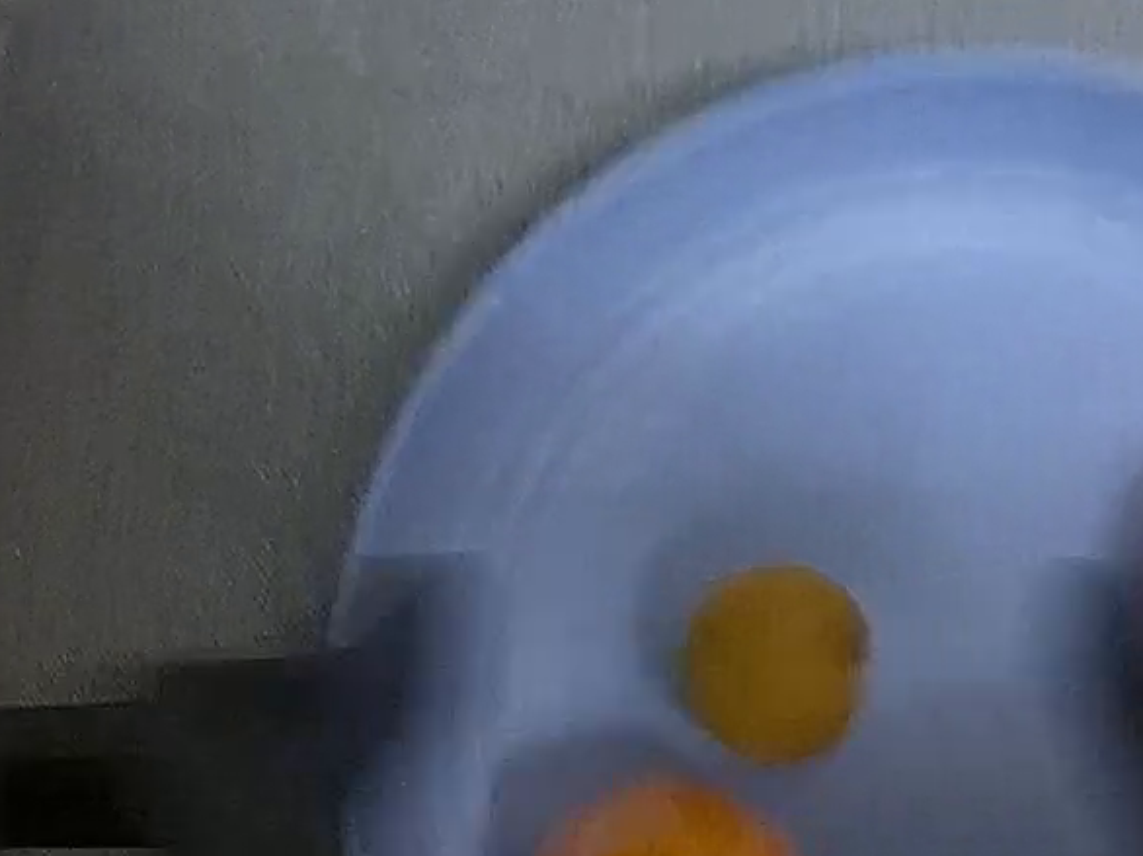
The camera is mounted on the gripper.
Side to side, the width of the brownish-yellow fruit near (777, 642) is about 2.4 cm.
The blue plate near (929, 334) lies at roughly 21.9 cm from the camera.
